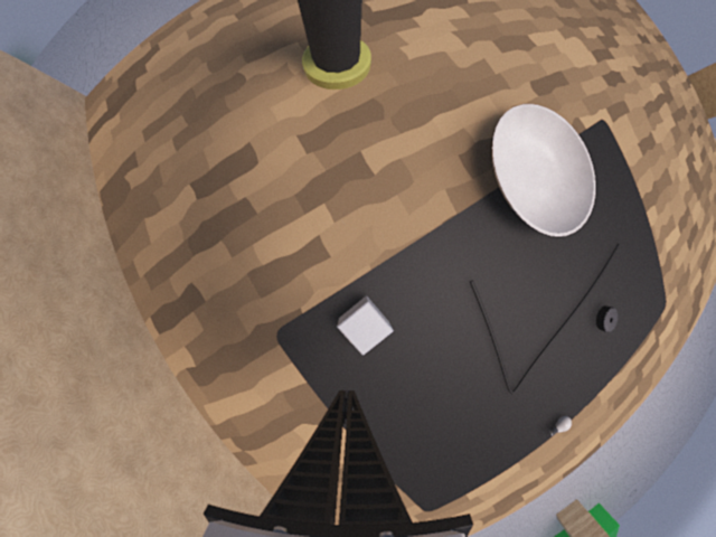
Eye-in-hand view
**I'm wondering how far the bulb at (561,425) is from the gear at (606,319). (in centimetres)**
Roughly 18.6cm

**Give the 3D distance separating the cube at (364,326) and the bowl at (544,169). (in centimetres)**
Roughly 32.1cm

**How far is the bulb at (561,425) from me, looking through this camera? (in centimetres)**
Roughly 32.0cm

